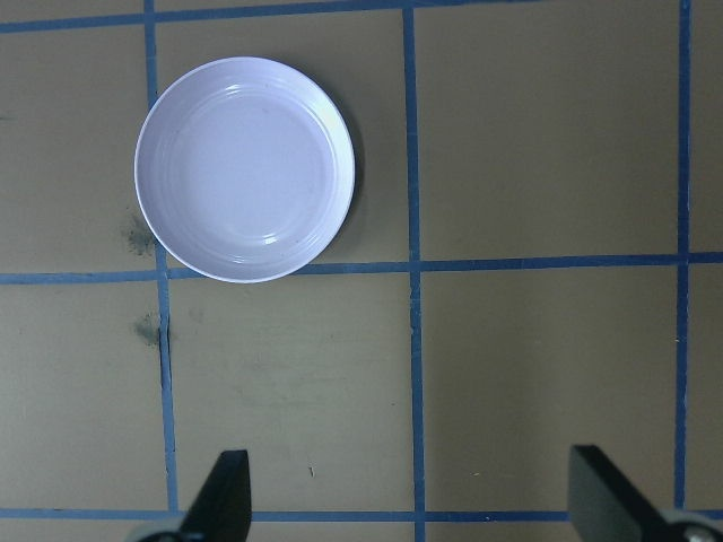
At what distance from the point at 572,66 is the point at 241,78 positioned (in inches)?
11.66

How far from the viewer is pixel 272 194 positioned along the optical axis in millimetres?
485

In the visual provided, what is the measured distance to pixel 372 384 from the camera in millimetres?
493

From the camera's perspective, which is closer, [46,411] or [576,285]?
[576,285]

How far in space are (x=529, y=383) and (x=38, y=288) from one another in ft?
1.57

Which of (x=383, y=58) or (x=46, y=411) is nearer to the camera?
(x=383, y=58)

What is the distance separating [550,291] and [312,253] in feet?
0.72

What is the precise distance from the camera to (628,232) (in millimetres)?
470

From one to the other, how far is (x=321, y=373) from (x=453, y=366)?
0.408 feet

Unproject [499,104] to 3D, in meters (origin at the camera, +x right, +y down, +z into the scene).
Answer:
(0.119, -0.147, 0.471)

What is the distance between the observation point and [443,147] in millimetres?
476

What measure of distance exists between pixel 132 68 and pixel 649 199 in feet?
1.61

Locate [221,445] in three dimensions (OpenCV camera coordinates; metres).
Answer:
(-0.141, 0.172, 0.505)

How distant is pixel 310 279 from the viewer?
0.49 m

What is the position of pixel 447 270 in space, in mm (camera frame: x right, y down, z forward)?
(74, 2, 482)

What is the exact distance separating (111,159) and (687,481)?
618 mm

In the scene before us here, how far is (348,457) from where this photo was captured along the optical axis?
498 millimetres

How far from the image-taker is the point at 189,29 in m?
0.48

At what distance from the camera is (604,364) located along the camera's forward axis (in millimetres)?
479

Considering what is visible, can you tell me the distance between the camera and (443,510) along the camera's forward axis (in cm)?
49.6
